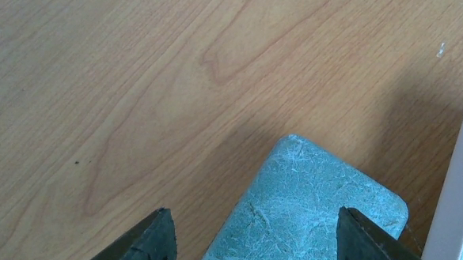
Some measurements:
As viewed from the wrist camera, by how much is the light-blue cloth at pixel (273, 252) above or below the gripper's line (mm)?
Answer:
38mm down
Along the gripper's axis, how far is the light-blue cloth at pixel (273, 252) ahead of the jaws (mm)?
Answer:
24mm
